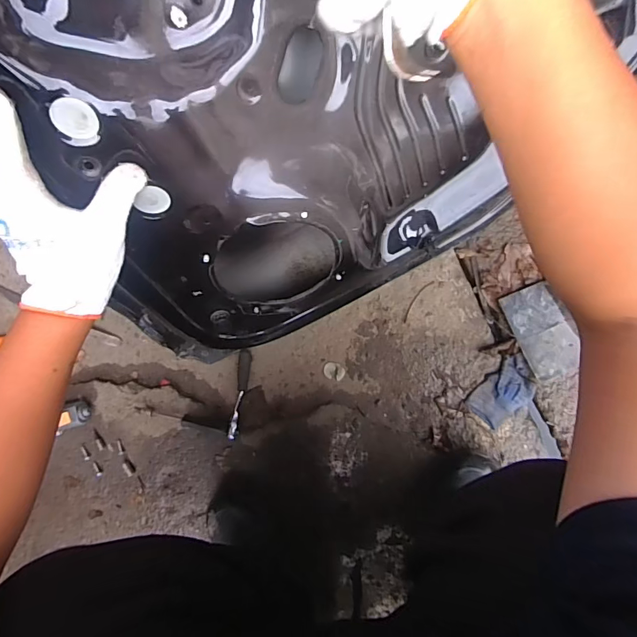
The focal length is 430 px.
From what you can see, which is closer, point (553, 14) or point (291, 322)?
point (553, 14)

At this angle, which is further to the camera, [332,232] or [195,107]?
[332,232]

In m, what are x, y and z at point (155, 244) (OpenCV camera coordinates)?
(-0.157, -0.071, 0.410)

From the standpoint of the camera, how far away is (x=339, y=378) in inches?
27.98

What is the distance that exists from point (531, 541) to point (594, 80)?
0.818ft

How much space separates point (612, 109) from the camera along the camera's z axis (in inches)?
8.96

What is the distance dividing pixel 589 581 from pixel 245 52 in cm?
40.4

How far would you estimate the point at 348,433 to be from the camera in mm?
698

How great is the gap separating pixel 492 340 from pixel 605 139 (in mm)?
473

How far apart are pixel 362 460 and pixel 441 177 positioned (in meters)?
0.445

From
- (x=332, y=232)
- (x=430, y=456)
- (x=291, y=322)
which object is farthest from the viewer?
(x=430, y=456)

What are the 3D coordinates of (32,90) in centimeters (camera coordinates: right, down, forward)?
(-19.8, -15.8, 29.6)

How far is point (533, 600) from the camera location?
20.6 centimetres

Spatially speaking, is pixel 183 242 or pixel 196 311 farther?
pixel 196 311

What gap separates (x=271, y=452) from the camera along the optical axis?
706 millimetres

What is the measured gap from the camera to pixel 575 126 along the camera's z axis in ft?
0.768

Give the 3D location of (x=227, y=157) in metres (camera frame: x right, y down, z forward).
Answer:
(-0.080, -0.141, 0.374)

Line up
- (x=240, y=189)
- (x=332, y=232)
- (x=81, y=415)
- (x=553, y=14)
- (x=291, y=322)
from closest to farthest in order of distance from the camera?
(x=553, y=14) < (x=240, y=189) < (x=332, y=232) < (x=291, y=322) < (x=81, y=415)

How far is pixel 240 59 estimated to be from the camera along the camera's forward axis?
0.338 meters

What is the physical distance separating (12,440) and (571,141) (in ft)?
1.425

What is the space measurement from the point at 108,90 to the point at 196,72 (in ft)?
0.218

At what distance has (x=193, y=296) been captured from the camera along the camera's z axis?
485 millimetres

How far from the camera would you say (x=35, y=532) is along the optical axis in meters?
0.772
